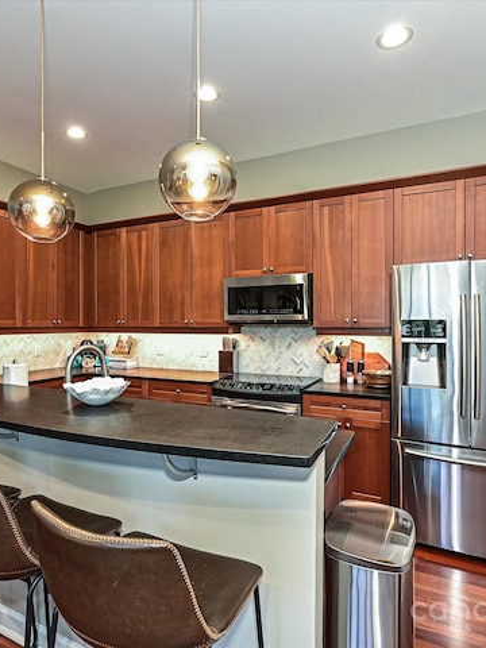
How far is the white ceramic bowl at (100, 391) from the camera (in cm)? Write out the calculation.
Opposite edges: (69, 395), (130, 383)
Real span ~ 28.3 cm
Apparent span = sqrt((130 - 69)**2 + (395 - 383)**2) = 62 px
Focal length ~ 440 px
Distance from the camera = focal length * real span / apparent span = 440 * 28.3 / 62 = 200.8 cm
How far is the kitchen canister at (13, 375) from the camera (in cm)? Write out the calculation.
Opposite edges: (2, 374), (28, 374)
Real span ~ 17.3 cm
Apparent span = 28 - 2 = 26 px
Distance from the camera = focal length * real span / apparent span = 440 * 17.3 / 26 = 292.8 cm
